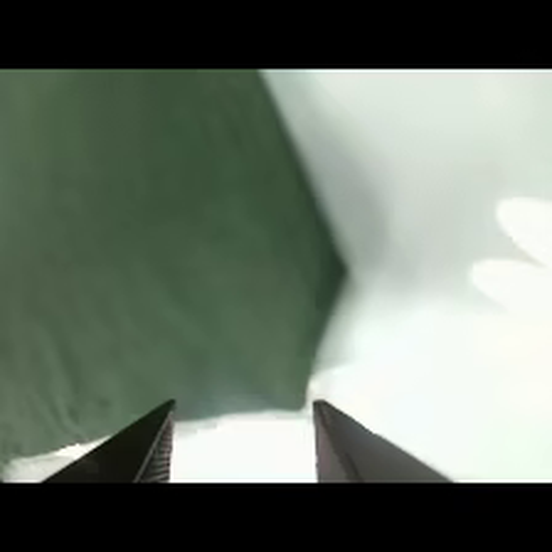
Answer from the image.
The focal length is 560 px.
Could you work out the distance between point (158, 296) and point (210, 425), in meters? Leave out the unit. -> 0.074
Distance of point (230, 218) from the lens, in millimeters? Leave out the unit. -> 223
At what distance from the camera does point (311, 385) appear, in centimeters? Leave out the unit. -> 23.8
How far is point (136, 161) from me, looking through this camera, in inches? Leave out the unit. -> 9.4
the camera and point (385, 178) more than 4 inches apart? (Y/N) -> Y
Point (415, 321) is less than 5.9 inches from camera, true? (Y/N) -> N
